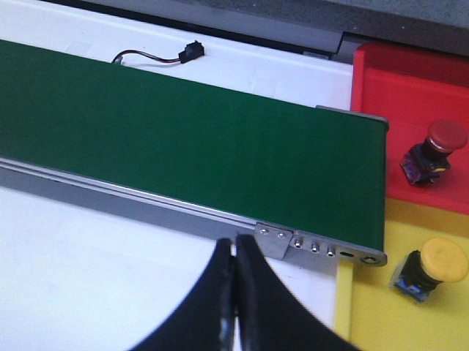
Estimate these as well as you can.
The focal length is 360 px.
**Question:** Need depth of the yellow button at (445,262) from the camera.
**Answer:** 30 centimetres

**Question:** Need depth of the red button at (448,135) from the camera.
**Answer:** 37 centimetres

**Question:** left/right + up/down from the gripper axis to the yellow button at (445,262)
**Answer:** 17 centimetres to the right, 11 centimetres down

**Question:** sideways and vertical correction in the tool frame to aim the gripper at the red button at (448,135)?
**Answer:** 21 centimetres to the right, 3 centimetres down

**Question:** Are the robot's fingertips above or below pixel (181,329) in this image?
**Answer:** above

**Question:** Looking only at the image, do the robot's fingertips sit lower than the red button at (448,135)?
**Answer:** yes

